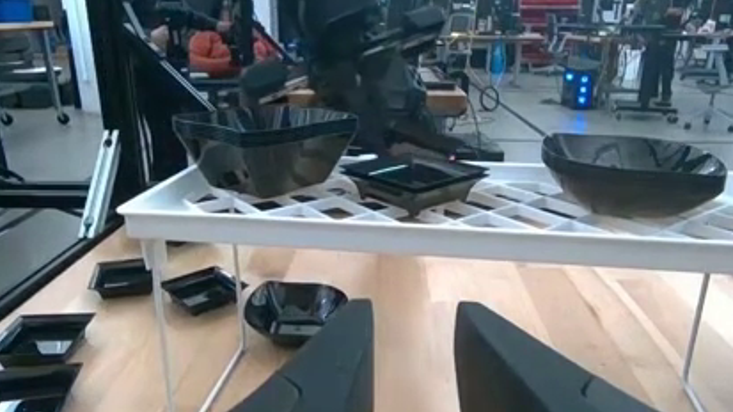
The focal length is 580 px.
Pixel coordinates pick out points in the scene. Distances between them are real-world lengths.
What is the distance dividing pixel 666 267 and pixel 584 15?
13.849 feet

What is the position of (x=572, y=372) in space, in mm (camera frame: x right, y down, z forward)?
(27, 22, 74)

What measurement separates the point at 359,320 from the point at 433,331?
0.390m

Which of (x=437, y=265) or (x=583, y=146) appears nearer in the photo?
(x=583, y=146)

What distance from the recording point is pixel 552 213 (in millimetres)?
302

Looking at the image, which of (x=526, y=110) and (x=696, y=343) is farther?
(x=526, y=110)

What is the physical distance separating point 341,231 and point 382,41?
25.1cm

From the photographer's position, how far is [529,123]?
3.556 m

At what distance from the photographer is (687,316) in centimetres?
48.8

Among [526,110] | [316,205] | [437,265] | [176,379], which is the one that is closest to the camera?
[316,205]

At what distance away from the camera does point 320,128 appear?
1.095 ft

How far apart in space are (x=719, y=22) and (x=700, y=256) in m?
4.486

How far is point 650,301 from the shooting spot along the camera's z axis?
1.694 ft

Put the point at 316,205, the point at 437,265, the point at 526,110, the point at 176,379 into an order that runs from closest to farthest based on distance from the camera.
the point at 316,205 < the point at 176,379 < the point at 437,265 < the point at 526,110

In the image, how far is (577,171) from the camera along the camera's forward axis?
0.297 m

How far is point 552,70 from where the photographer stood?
4.136 metres

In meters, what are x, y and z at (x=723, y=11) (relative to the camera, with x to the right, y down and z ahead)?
(2.385, -1.294, 3.919)

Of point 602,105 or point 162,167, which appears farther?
point 602,105

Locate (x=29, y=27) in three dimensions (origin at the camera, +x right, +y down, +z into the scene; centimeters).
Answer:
(-214.7, -113.1, 370.9)

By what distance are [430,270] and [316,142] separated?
283mm

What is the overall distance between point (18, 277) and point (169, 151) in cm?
25.6

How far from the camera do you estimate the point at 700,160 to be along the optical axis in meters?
0.299

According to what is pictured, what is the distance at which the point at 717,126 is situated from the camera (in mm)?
3701
